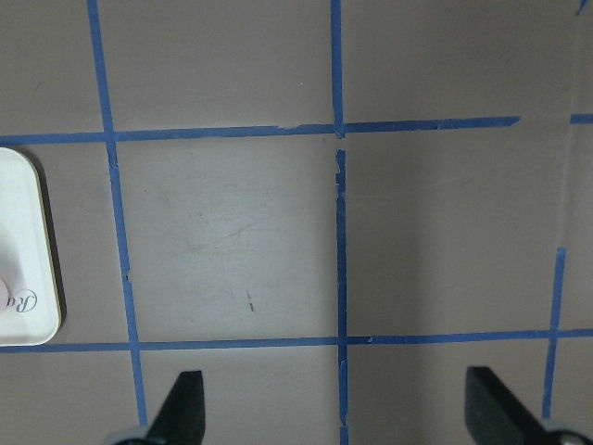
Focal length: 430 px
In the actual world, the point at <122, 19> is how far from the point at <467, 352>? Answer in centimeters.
51.5 cm
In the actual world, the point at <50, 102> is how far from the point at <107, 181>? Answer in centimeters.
9.7 cm
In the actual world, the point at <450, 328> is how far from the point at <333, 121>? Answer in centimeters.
26.8 cm
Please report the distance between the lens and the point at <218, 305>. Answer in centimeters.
48.9 cm
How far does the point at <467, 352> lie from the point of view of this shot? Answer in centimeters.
49.7 cm
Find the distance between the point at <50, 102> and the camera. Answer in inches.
17.5 in
